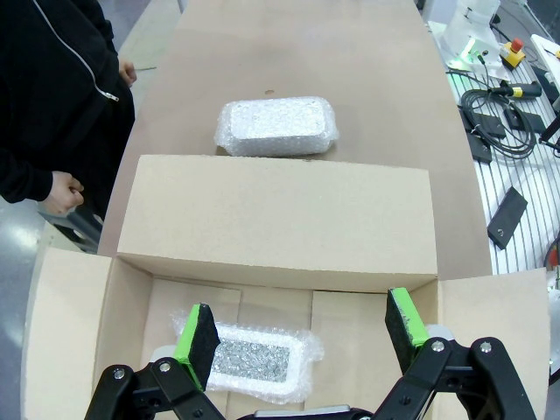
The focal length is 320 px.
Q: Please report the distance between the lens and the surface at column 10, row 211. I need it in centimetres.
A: approximately 153.3 centimetres
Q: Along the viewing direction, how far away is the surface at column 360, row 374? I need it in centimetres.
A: approximately 34.9 centimetres
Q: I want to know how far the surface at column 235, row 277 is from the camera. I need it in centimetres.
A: approximately 36.0 centimetres
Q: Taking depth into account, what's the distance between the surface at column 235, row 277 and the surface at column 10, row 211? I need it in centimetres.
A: approximately 207.1 centimetres
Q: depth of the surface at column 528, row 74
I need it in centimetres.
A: approximately 75.3 centimetres
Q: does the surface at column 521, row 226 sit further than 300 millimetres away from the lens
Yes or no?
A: yes
